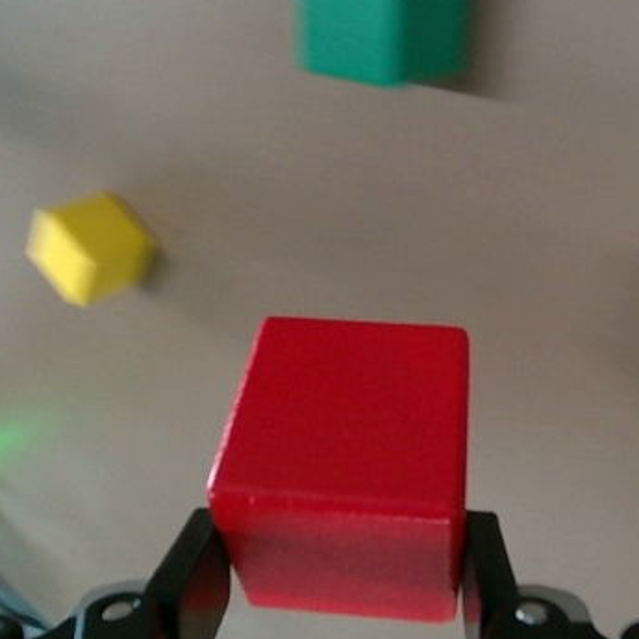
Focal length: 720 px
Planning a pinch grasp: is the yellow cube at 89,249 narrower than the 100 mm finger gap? Yes
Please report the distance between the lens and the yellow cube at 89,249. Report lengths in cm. From the lens, the yellow cube at 89,249 is about 45 cm away.
